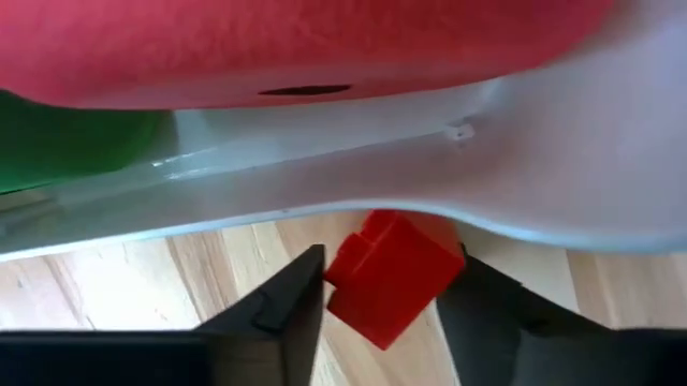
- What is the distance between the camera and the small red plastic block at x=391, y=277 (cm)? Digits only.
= 8.2
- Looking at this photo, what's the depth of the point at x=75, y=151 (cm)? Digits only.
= 8.1
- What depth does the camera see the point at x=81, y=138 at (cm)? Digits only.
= 8.2
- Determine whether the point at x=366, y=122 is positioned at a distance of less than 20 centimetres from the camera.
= Yes
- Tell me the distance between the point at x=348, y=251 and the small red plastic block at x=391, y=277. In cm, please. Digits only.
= 1.2
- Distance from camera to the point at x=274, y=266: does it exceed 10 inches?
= No
